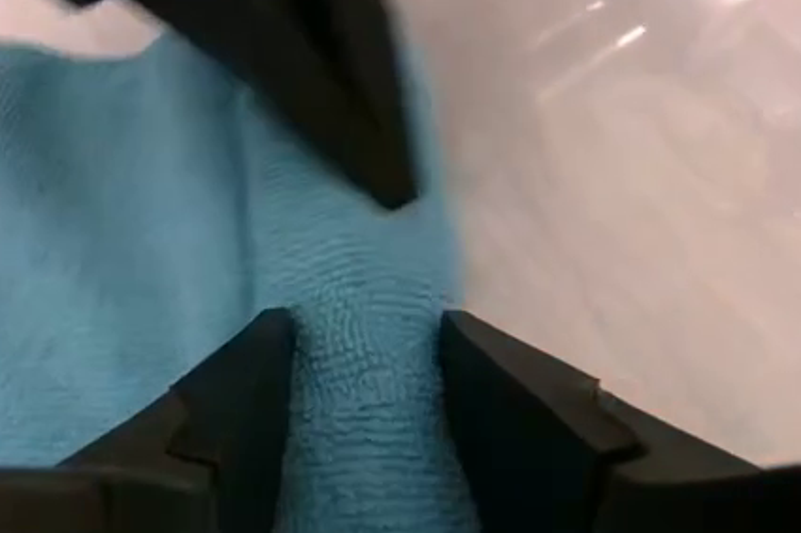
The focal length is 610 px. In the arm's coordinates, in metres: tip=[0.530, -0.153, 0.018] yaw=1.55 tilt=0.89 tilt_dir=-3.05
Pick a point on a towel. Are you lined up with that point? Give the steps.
Towel: pixel (359, 445)
Going straight down, the gripper lands at: (372, 348)
Offset right in the picture ≈ -0.003 m
Offset up in the picture ≈ -0.018 m
Picture right, in the arm's axes = (cos(yaw), sin(yaw)) = (cos(1.55), sin(1.55)) = (0.021, 1.000)
Picture up, in the arm's axes = (-sin(yaw), cos(yaw)) = (-1.000, 0.021)
Move = offset right * picture right + offset up * picture up = -0.003 * (0.021, 1.000) + (-0.018) * (-1.000, 0.021) = (0.018, -0.003) m
New position = tip + move = (0.530, -0.153) + (0.018, -0.003) = (0.548, -0.156) m
Distance to move = sqrt(0.018^2 + (-0.003)^2) = 0.018 m
Lined up (within 0.02 m)? 0.018 < 0.02, so yes
